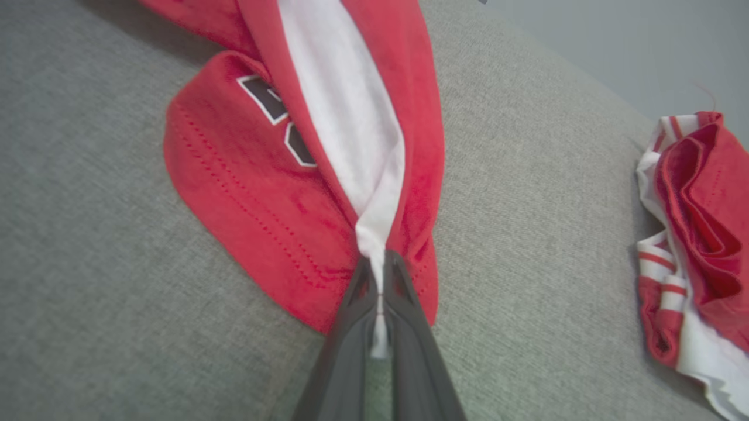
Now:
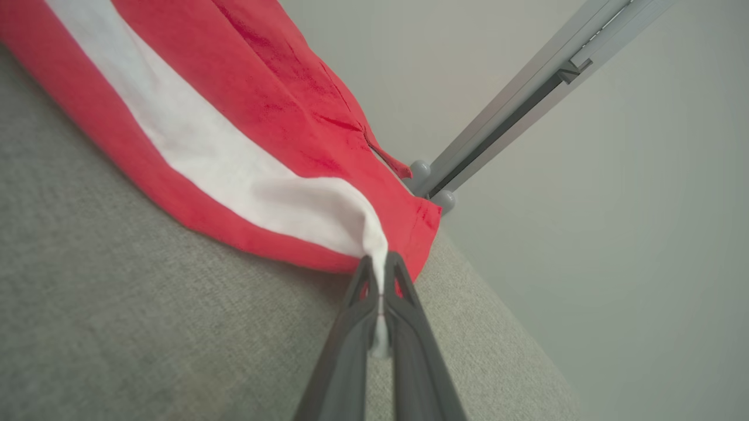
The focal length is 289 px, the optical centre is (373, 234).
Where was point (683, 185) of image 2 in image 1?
out of view
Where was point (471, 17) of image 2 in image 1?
out of view
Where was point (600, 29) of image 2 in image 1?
out of view
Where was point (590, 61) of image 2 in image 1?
out of view
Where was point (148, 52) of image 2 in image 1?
out of view
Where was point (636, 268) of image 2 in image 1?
[651, 23]
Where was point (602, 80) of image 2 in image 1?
out of view
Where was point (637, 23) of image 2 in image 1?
out of view
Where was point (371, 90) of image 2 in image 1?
out of view
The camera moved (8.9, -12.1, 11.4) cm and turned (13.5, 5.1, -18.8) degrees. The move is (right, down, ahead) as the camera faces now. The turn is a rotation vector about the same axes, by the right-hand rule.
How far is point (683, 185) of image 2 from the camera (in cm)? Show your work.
In image 1: out of view, so can't triangulate
Depth by eye ≈ 34.5 cm
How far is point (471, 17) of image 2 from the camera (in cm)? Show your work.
In image 1: out of view, so can't triangulate
Depth by eye ≈ 41.1 cm
